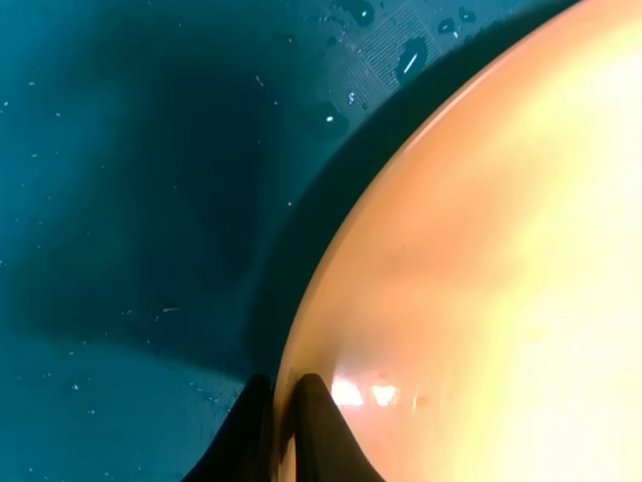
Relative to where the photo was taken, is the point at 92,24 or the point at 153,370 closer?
the point at 92,24

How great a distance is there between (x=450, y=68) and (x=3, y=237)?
9.8 centimetres

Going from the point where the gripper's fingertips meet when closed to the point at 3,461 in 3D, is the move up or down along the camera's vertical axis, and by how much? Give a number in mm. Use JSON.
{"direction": "down", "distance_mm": 22}

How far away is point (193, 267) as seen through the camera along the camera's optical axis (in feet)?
0.307

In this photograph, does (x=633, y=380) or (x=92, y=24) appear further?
(x=633, y=380)

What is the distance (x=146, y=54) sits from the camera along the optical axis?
0.264 ft

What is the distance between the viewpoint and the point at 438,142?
87 mm

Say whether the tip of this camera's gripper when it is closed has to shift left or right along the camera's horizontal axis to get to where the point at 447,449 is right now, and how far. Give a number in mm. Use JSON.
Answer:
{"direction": "right", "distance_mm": 39}

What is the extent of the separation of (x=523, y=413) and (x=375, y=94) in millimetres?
82

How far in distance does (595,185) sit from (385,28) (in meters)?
0.054

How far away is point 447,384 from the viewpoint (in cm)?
10.2

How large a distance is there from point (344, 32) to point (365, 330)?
0.198ft

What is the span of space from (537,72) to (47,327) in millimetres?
116

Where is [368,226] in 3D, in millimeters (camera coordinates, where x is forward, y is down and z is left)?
(91, -3, -10)

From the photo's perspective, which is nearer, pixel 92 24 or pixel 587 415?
pixel 92 24

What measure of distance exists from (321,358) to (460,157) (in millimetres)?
51

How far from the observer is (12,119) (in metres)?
0.081

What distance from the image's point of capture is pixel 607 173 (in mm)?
94

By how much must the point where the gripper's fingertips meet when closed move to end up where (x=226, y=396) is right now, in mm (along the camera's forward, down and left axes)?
(9, 4, 14)

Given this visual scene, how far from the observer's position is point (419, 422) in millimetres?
102

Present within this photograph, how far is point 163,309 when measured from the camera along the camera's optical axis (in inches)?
3.76

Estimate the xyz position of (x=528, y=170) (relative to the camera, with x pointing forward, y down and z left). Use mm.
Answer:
(92, -14, -42)

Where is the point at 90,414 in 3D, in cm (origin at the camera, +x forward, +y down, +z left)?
(10.1, 4.2, 5.6)

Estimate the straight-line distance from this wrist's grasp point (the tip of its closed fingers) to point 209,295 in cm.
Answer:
2.7

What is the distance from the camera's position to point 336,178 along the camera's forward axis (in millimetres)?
89
